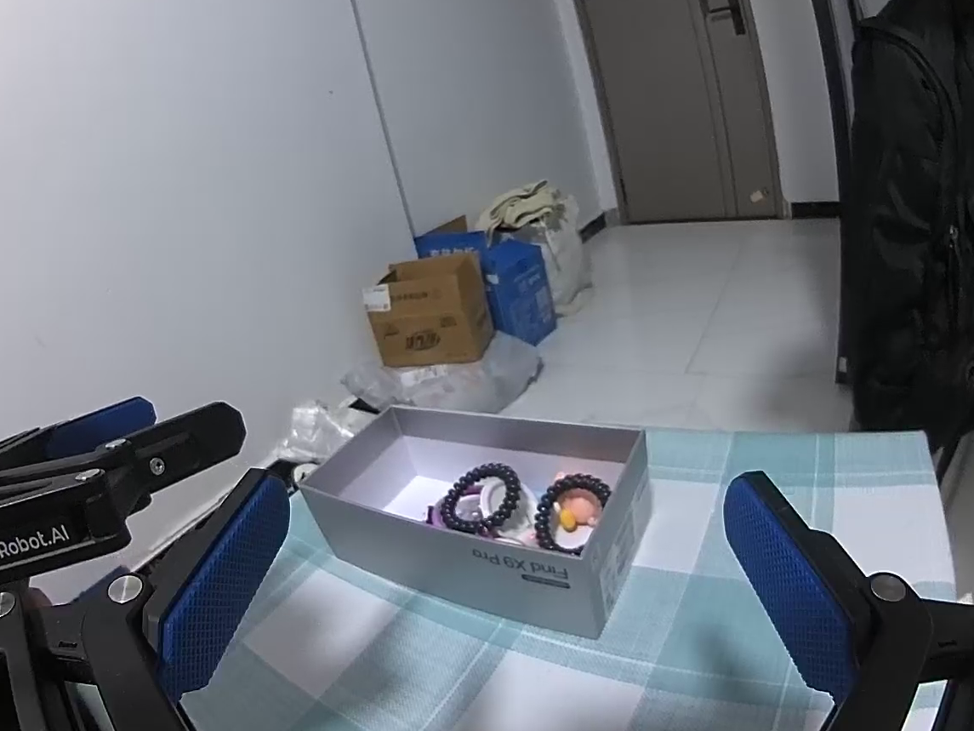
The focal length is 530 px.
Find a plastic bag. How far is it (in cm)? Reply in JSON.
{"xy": [487, 385], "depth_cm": 120.3}
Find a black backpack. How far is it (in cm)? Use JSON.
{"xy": [931, 239], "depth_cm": 31.5}
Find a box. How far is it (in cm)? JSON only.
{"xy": [543, 592], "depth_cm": 21.4}
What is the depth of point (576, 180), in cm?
238.0
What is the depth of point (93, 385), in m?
0.748
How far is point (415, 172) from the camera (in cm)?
148.3
